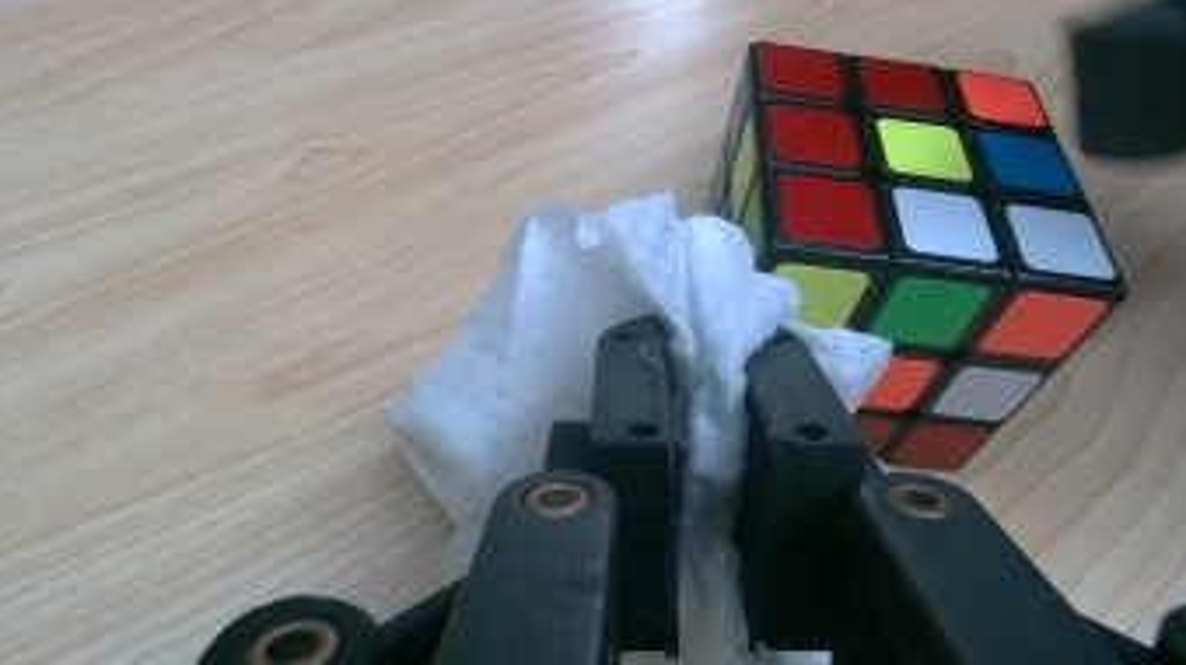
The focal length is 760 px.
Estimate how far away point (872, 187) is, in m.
0.119
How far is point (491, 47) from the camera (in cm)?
23.1
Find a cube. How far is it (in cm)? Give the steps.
Pixel: (897, 190)
Edge pixels: (808, 51), (1035, 392)
Size in pixels = √((1035 - 808)² + (392 - 51)²) = 410 px
Physical size ≈ 6.9 cm
Depth = focal length · physical size / size in pixels = 760 · 6.9 / 410 = 12.8 cm
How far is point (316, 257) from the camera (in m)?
0.173
